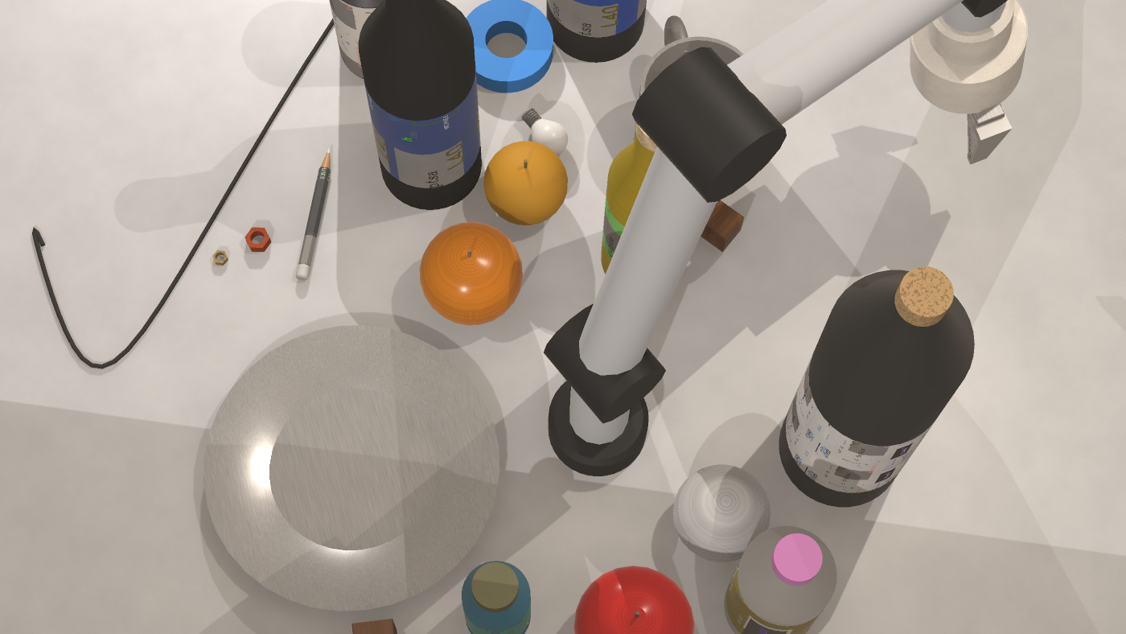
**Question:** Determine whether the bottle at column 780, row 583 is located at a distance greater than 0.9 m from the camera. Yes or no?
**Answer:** Yes.

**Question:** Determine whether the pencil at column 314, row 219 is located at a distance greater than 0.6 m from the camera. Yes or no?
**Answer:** Yes.

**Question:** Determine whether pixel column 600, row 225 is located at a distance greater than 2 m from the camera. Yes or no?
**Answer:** No.

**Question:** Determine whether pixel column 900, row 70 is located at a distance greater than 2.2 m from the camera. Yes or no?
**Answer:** No.

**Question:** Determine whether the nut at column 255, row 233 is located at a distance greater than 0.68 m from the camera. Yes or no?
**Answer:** Yes.

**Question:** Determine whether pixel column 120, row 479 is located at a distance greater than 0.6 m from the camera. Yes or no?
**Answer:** Yes.

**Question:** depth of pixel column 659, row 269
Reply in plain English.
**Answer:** Close to 1.03 m.

